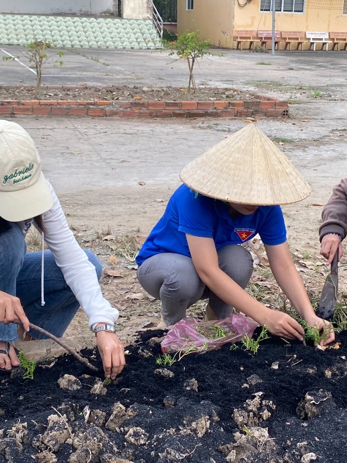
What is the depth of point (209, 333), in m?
2.631
